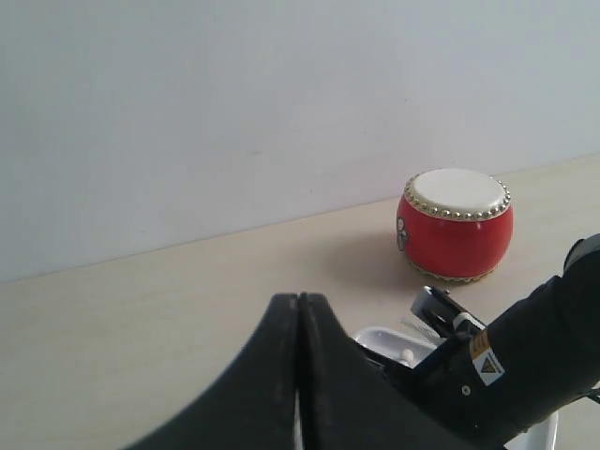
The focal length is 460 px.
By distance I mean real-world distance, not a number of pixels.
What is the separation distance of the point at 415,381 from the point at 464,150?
52.2 cm

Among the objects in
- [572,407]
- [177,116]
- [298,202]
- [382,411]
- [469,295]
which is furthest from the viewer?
[298,202]

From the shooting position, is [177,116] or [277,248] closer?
[177,116]

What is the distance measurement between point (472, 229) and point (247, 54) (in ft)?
1.13

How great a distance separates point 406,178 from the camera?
2.504 ft

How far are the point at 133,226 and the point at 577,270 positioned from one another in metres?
0.55

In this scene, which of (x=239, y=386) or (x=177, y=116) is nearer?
(x=239, y=386)

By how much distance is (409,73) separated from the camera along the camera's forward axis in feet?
2.19

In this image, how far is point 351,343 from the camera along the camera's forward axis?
9.2cm

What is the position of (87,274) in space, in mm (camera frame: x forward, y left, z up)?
(647, 293, -97)

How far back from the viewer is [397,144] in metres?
0.72

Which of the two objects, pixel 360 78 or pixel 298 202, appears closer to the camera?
pixel 360 78

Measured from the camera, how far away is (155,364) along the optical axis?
1.632 ft

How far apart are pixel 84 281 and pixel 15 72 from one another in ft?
0.91

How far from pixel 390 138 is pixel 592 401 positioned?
42.4 cm

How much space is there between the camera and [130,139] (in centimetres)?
59.3

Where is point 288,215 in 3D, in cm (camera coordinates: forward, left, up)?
(72.8, 1.6, -1.7)

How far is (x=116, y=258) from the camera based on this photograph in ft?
2.21

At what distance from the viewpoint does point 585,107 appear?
802mm

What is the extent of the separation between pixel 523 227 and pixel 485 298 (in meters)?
0.18

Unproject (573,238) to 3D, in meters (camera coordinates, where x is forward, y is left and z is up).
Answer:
(0.642, -0.379, -0.047)

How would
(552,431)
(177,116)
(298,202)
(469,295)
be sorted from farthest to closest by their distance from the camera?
(298,202)
(177,116)
(469,295)
(552,431)

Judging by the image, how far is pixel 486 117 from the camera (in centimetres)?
75.0
